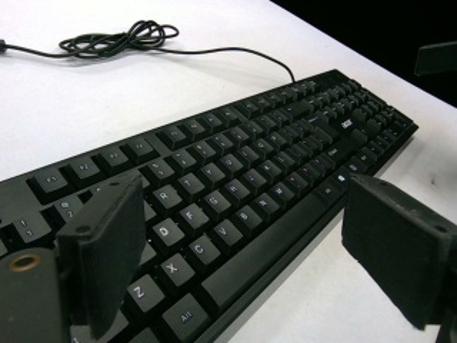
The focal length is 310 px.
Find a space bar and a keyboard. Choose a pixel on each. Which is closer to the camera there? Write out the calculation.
Space bar: pixel (229, 282), depth ≈ 15.8 cm
Keyboard: pixel (243, 167), depth ≈ 21.8 cm
Depths: 15.8 < 21.8
Closer to the camera: space bar
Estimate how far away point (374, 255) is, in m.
0.08
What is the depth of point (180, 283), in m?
0.15
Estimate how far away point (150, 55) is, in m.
0.33
